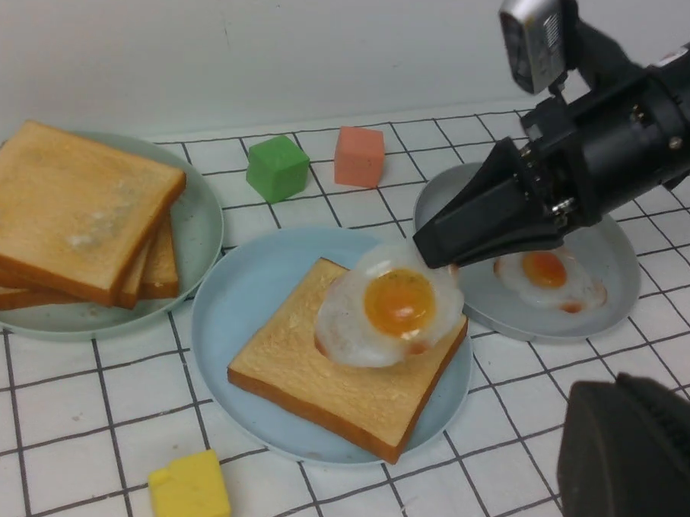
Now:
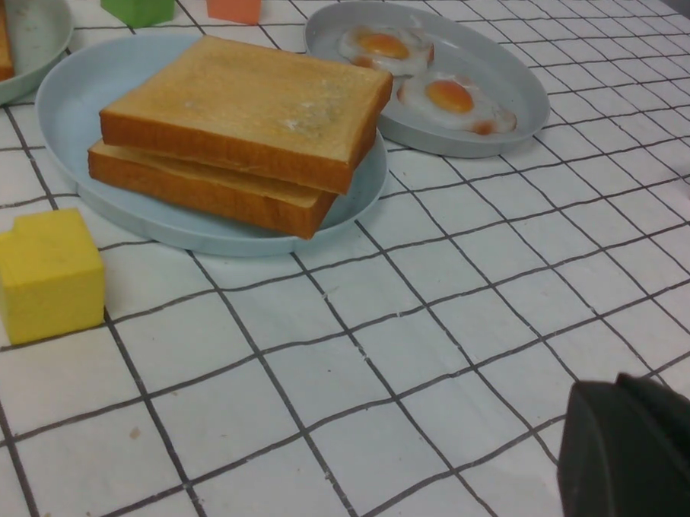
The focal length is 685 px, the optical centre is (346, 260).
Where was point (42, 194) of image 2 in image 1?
[190, 401]
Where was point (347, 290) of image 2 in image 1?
[423, 502]
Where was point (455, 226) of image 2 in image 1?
[529, 426]
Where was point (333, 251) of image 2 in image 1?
[416, 458]
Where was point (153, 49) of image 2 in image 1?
[283, 240]
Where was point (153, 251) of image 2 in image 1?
[270, 460]
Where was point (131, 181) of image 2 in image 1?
[256, 391]
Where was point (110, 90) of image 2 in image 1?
[250, 283]
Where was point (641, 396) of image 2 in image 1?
on the gripper
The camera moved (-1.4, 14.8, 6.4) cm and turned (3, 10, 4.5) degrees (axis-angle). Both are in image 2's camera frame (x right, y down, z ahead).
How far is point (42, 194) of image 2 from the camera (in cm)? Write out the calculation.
Same point in image 1: (190, 401)
Lens distortion: small
Corrected for the turn = (190, 401) rotated by (-3, -10, -4.5) degrees = (69, 466)
Parallax in y = 466 - 194 = 272 px
Pixels from centre = 466 - 260 = 206 px
Depth = (focal length × move down - pixels from centre × move ahead) / parallax = (685 × 14.8 - 206 × 6.4) / 272 = (10138 - 1318.4) / 272 = 8819.6 / 272 = 32.4 cm
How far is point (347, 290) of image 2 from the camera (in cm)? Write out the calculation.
Same point in image 1: (423, 502)
Lens distortion: small
Corrected for the turn = (423, 502) rotated by (-3, -10, -4.5) degrees = (324, 539)
Parallax in y = 539 - 290 = 249 px
Pixels from centre = 539 - 260 = 279 px
Depth = (focal length × move down - pixels from centre × move ahead) / parallax = (685 × 14.8 - 279 × 6.4) / 249 = (10138 - 1785.6) / 249 = 8352.4 / 249 = 33.5 cm
